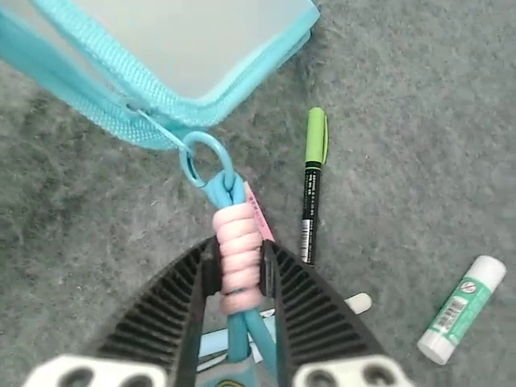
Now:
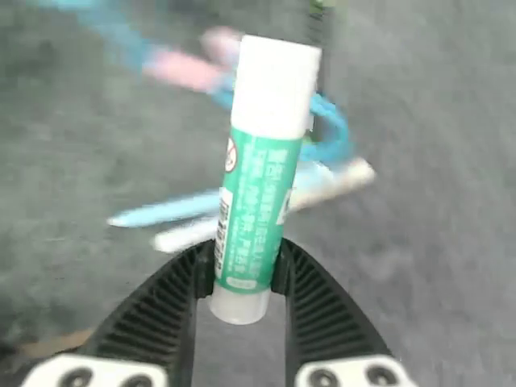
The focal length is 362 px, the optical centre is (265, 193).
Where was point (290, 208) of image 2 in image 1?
hidden
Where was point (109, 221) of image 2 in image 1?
hidden
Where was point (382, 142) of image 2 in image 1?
[372, 272]
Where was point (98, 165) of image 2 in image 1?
[98, 307]
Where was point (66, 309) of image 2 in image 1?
out of view
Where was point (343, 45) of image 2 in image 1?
[327, 189]
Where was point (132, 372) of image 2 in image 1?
on the gripper
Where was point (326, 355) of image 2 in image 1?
on the gripper
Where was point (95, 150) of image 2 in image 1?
[97, 291]
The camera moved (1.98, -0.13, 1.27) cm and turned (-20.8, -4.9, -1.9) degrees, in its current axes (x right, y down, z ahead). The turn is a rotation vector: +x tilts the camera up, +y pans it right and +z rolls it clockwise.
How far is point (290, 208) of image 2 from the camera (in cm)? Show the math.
In image 1: hidden, so can't triangulate
Depth by eye ≈ 23.5 cm
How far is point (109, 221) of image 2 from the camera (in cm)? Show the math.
In image 1: hidden, so can't triangulate
Depth by eye ≈ 21.9 cm
